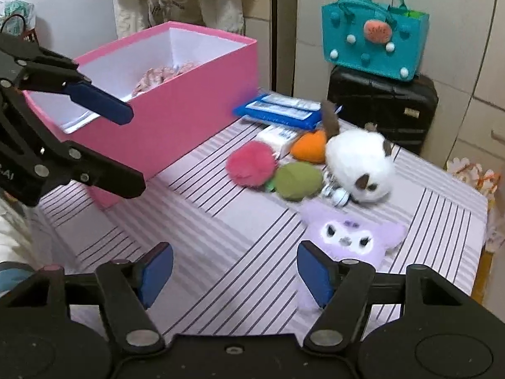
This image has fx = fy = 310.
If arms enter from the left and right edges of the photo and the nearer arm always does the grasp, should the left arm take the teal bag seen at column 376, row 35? no
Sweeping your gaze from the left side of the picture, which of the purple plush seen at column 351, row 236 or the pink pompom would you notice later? the purple plush
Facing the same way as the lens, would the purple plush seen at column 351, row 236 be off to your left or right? right
